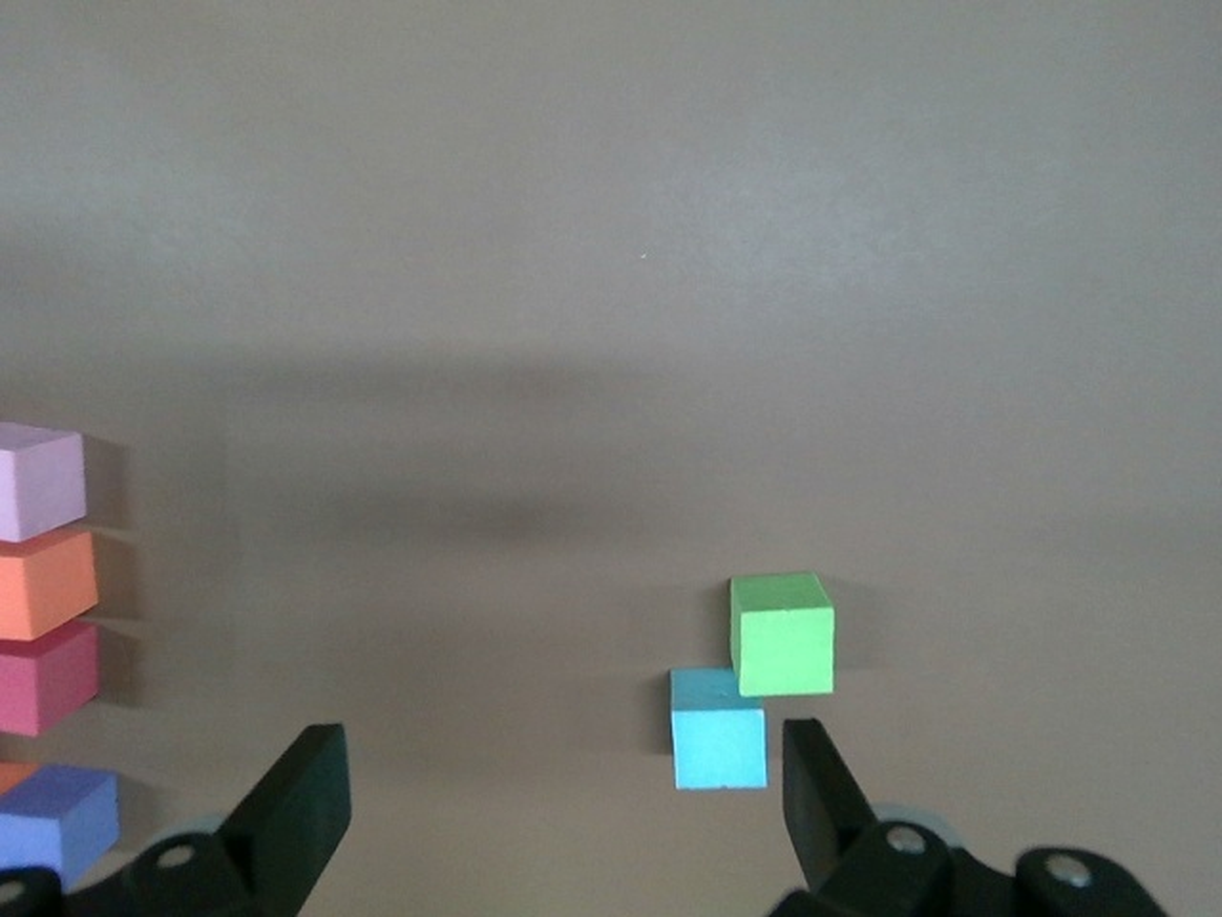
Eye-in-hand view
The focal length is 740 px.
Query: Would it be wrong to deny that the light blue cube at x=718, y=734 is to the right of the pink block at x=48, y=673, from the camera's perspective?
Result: yes
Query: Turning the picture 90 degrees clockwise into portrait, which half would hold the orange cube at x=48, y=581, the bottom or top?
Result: top
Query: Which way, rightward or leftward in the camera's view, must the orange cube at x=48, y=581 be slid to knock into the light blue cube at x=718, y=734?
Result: rightward
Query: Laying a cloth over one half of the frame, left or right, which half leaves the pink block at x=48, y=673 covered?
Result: left
